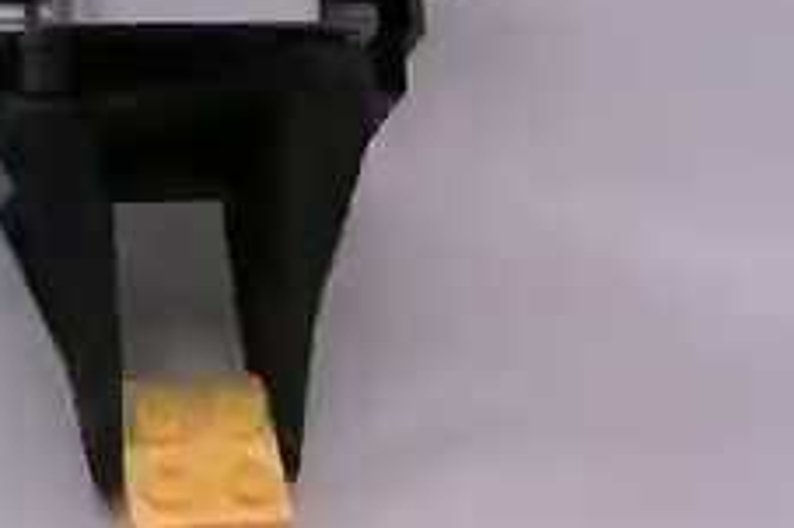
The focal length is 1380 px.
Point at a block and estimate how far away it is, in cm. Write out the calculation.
Position in the image: (204, 470)
Endpoints: (129, 484), (286, 474)
Size in the image = sqrt((286 - 129)**2 + (484 - 474)**2) = 157 px
True size ~ 3.2 cm
Distance from the camera = focal length * true size / size in the image = 1380 * 3.2 / 157 = 28.1 cm
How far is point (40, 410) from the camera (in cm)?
30.7
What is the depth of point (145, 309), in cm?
32.8
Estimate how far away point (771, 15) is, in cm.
42.5
